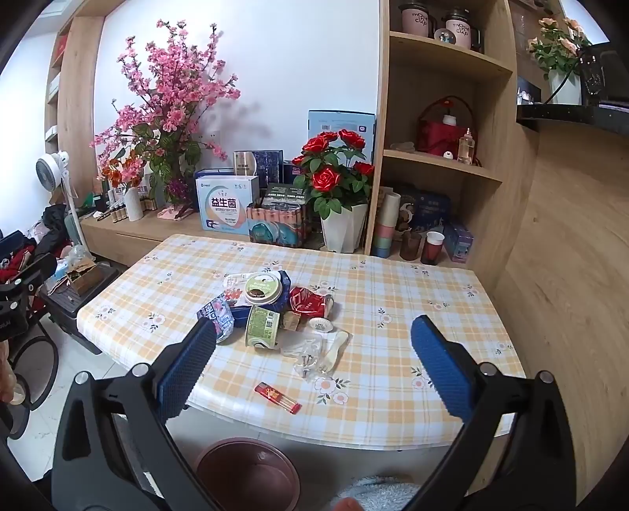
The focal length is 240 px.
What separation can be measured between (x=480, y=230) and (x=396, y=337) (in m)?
0.548

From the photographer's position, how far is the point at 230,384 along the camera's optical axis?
14.98 inches

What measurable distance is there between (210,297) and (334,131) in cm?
76.6

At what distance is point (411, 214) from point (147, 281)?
98.1 centimetres

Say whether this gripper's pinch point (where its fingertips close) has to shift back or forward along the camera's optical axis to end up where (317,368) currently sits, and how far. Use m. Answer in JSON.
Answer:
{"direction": "forward", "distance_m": 0.294}

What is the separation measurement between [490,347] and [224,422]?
89.7 cm

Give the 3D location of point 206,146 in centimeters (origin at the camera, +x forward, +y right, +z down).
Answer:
(102.8, -53.8, -52.2)

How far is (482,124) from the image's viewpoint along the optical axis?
2.160 feet

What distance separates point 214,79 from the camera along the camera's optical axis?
91.0 centimetres

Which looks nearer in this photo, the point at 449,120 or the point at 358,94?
the point at 449,120

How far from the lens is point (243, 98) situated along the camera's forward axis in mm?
963

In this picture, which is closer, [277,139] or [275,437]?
[275,437]

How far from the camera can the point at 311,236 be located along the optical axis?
38.07 inches

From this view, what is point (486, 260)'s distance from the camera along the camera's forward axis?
70.7 cm

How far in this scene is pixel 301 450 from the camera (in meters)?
0.624

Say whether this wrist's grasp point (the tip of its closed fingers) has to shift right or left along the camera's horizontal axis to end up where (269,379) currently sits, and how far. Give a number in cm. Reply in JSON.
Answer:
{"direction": "left", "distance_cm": 8.5}

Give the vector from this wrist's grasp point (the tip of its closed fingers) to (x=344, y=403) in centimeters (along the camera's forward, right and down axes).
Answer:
(23.4, 4.9, 22.8)

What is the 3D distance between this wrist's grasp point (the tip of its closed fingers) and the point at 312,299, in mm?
451

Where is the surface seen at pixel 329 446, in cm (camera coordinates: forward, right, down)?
(30.6, 2.4, 32.3)

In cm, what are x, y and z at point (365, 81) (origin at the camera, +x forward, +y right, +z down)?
(82.9, 21.3, -72.6)

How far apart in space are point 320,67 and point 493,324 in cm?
115.6

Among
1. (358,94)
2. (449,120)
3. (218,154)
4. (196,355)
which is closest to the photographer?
(196,355)

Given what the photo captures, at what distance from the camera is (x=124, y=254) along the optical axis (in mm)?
1093

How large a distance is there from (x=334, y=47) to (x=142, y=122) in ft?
3.040

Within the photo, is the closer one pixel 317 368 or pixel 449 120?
pixel 317 368

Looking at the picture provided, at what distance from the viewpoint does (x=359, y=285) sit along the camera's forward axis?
0.665 metres

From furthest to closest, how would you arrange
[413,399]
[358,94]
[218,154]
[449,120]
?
[218,154] → [358,94] → [449,120] → [413,399]
